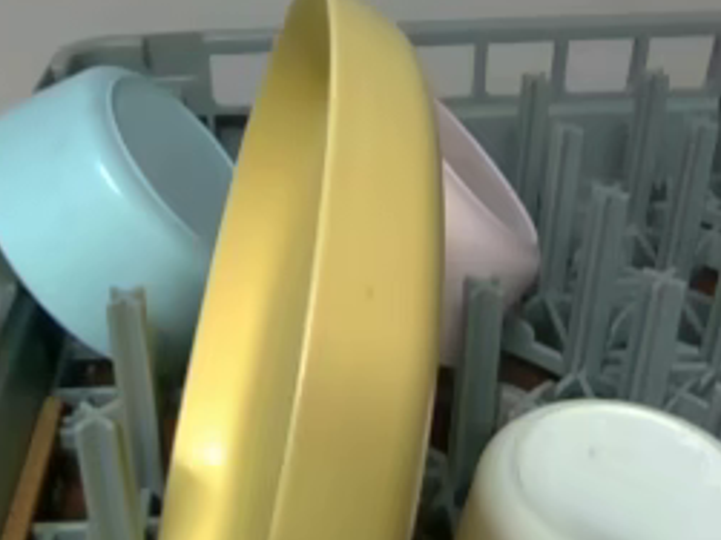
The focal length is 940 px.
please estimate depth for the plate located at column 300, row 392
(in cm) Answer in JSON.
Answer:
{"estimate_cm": 10.7}
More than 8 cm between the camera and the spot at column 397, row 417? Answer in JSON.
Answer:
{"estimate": true}
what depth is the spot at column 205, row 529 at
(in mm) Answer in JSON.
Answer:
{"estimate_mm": 264}
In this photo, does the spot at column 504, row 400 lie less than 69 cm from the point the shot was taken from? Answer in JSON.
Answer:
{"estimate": true}
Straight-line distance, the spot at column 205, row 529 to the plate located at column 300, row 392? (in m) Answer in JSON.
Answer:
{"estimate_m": 0.172}
